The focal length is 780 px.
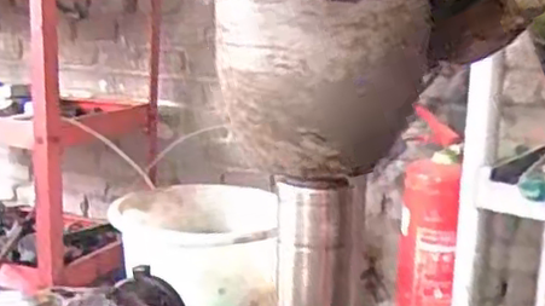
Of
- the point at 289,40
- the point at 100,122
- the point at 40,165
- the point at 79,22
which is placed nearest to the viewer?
the point at 289,40

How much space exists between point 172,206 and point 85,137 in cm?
23.1

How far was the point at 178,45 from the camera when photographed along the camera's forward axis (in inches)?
77.51

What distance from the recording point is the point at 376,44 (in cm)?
18.5

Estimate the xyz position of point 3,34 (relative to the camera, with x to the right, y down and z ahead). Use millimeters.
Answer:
(-750, -330, 2105)

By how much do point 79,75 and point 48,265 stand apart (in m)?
0.649

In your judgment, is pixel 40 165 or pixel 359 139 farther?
pixel 40 165

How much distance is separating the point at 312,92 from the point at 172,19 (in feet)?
5.882

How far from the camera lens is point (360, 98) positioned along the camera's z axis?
18.9 cm

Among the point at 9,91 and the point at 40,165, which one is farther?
the point at 9,91

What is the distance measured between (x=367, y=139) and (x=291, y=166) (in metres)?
0.020

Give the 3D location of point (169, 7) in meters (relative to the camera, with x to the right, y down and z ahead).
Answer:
(-0.255, -0.360, 1.909)

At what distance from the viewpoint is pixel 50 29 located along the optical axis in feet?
4.877

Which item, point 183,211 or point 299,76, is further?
point 183,211

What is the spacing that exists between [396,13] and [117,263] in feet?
5.553

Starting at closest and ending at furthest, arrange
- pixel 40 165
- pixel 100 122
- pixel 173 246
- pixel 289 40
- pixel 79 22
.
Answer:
pixel 289 40 < pixel 173 246 < pixel 40 165 < pixel 100 122 < pixel 79 22

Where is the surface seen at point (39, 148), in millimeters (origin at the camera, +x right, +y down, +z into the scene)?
(-468, -10, 1525)

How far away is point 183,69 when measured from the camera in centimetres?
199.0

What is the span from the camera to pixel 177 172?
194.3 centimetres

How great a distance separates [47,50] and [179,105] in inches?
22.08

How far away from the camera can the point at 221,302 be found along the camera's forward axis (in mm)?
1389

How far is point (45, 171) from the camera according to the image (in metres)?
1.519

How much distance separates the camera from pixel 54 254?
5.354 feet
